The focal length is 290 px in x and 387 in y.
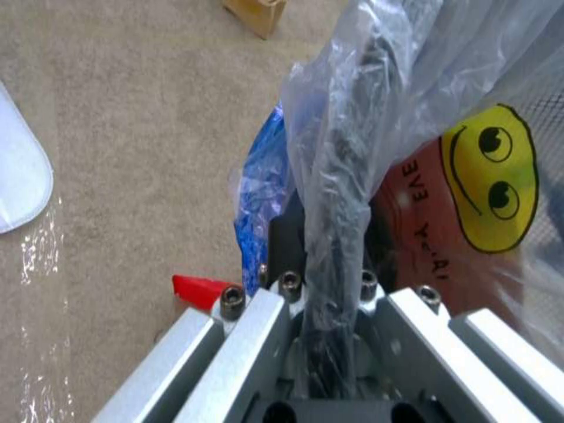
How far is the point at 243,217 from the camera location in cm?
17.0

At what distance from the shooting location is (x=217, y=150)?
0.524m

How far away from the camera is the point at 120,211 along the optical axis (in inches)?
16.09

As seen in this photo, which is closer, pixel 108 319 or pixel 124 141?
pixel 108 319

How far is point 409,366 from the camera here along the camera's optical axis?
80mm

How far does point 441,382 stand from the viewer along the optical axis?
67mm

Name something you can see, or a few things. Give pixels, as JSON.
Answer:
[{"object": "trash bin", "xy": [423, 222]}]

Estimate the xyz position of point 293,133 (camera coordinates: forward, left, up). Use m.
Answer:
(0.128, -0.005, 0.025)

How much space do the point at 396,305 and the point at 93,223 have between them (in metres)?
0.419

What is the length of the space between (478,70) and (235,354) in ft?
0.405

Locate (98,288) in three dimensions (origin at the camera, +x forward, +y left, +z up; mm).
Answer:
(357, 231, -75)

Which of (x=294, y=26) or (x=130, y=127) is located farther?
(x=294, y=26)

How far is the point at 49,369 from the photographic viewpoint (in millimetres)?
307

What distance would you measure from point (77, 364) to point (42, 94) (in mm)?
319

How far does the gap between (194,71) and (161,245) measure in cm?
30.6

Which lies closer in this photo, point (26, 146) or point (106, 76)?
point (26, 146)

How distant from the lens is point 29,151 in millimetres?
388

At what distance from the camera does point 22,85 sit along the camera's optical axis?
431 mm
